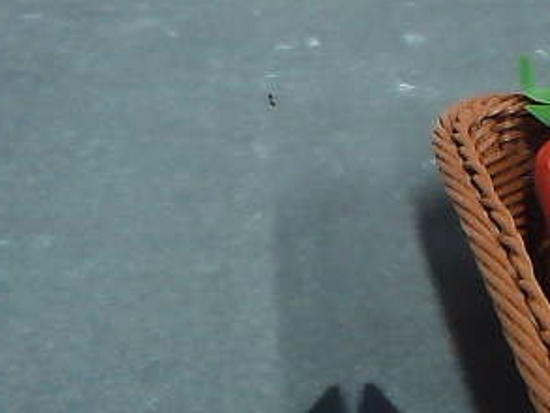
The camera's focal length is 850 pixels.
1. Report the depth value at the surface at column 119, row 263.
35.9 centimeters
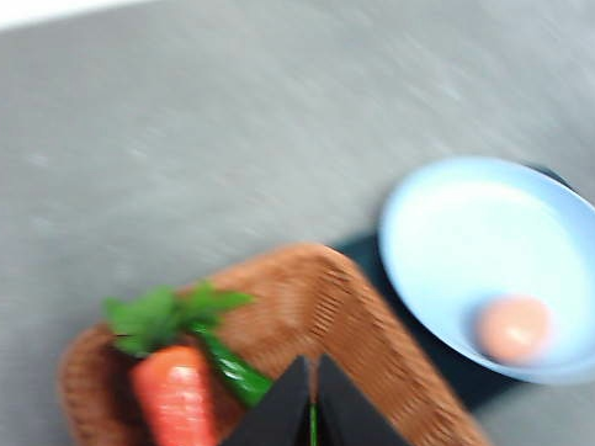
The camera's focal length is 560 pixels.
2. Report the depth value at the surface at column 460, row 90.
63.6 centimeters
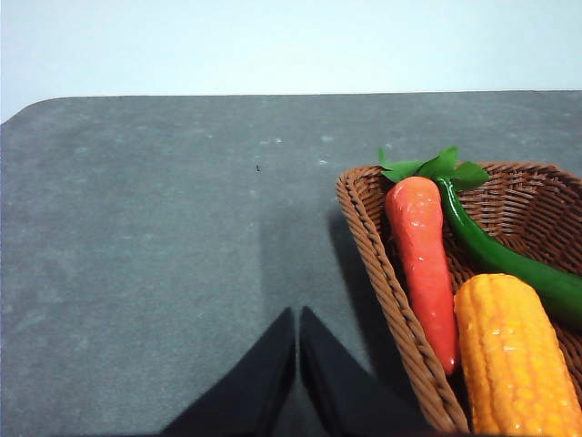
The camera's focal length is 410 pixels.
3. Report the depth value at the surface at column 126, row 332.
27.2 centimeters
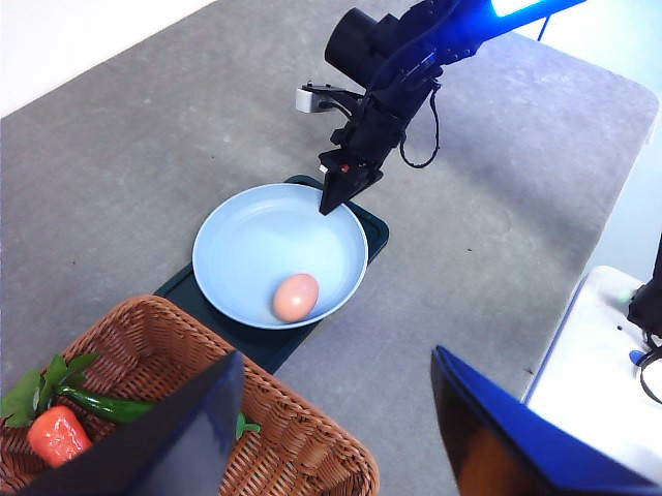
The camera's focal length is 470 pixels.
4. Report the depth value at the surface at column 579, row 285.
59.4 centimeters
